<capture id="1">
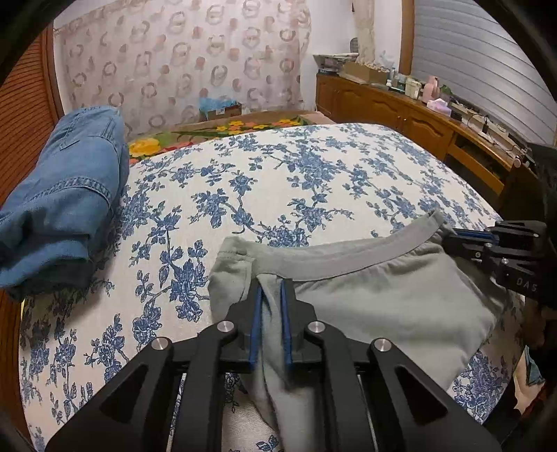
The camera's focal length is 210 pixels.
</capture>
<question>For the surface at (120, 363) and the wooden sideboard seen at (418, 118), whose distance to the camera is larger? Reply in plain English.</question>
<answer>The more distant is the wooden sideboard seen at (418, 118).</answer>
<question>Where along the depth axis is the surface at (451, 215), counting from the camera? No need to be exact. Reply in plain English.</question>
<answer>The surface at (451, 215) sits about 20 cm away.</answer>
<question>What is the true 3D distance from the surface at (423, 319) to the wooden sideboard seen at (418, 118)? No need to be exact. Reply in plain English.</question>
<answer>Around 148 cm, point to point.</answer>
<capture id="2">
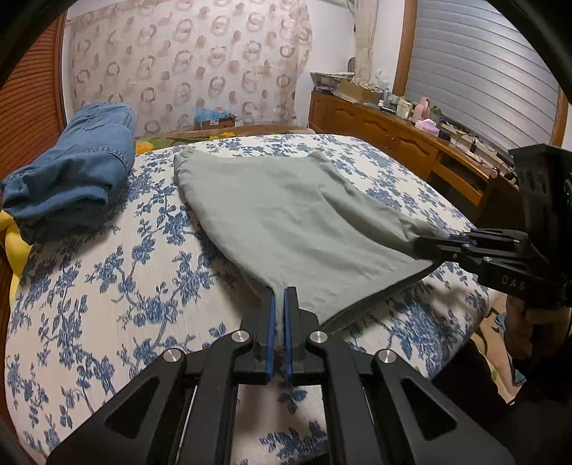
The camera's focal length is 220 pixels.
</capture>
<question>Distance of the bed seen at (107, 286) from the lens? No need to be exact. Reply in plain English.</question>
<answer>It's 15 cm away.</answer>
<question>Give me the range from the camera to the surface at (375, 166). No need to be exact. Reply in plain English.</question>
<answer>Looks like 39 cm.</answer>
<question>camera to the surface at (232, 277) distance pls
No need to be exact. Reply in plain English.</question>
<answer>Somewhere near 18 cm.</answer>
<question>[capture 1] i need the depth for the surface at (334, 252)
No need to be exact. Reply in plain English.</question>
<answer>About 16 cm from the camera.</answer>
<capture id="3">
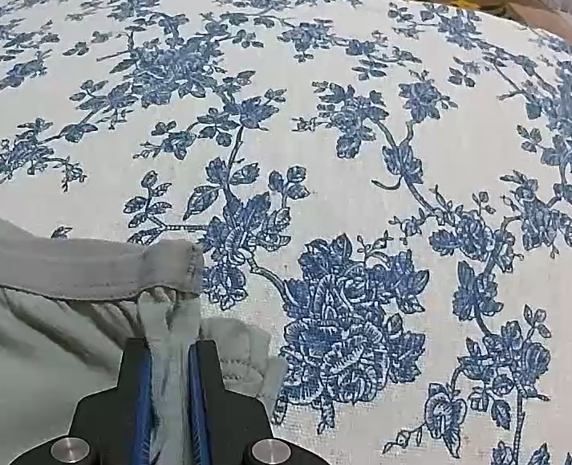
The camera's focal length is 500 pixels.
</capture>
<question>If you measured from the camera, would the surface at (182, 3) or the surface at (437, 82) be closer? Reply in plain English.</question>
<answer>It looks like the surface at (437, 82) is nearer.</answer>
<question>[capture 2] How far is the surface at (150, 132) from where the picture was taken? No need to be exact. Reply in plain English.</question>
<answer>I'd estimate 160 cm.</answer>
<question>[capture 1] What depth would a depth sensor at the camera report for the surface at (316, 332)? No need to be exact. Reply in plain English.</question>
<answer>The surface at (316, 332) sits about 7 cm away.</answer>
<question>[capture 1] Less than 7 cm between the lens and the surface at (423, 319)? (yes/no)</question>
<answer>no</answer>
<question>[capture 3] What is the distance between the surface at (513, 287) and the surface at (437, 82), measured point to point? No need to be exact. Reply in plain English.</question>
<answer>14 cm or so.</answer>
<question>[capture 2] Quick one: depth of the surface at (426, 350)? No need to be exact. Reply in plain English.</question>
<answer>About 14 cm from the camera.</answer>
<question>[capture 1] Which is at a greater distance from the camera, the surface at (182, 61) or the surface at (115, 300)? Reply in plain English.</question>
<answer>The surface at (182, 61) is further away.</answer>
